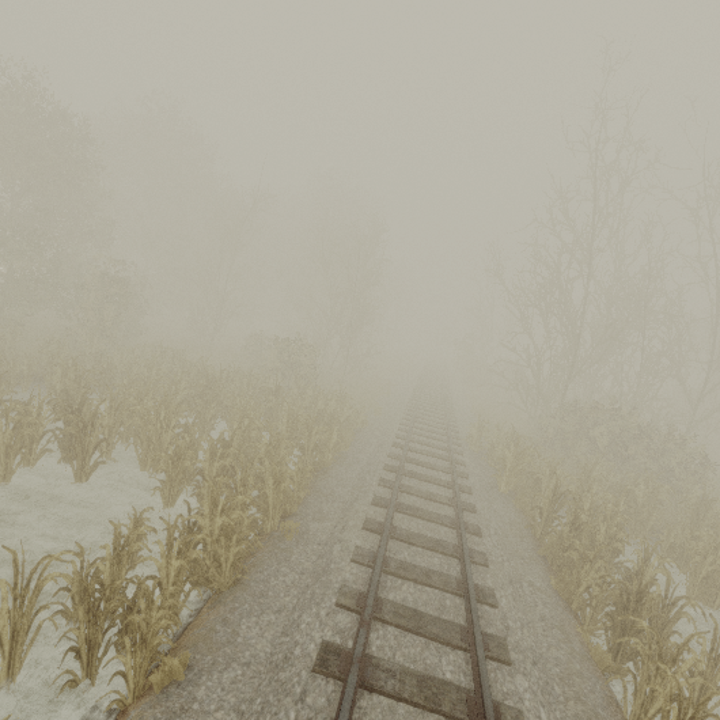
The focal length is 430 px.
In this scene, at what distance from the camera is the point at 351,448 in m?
14.1

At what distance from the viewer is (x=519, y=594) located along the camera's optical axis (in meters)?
8.05

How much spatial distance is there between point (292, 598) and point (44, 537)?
16.0ft

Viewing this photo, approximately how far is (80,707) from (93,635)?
0.90m

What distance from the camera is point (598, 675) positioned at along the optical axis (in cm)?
662

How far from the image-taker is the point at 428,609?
6.79 meters

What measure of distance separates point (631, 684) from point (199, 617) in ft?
23.0

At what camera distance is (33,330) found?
20.3m

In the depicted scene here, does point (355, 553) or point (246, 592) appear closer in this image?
point (246, 592)

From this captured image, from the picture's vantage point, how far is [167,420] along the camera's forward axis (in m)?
10.4

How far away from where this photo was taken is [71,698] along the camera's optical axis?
16.9 feet

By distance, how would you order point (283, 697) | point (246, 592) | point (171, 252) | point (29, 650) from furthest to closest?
point (171, 252)
point (246, 592)
point (29, 650)
point (283, 697)

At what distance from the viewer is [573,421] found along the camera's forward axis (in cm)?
1948

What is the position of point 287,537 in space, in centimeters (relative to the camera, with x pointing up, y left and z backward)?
(-329, 136, -806)

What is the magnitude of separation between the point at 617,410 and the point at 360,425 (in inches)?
426

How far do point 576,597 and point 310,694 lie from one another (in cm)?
586

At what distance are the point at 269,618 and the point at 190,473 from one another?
204 inches

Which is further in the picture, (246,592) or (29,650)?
(246,592)

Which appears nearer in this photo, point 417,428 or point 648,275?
point 417,428

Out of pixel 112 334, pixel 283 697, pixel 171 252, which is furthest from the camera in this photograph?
pixel 171 252

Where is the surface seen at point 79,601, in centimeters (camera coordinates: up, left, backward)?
(-328, 382, -582)

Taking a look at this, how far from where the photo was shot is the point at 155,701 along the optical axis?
15.0ft
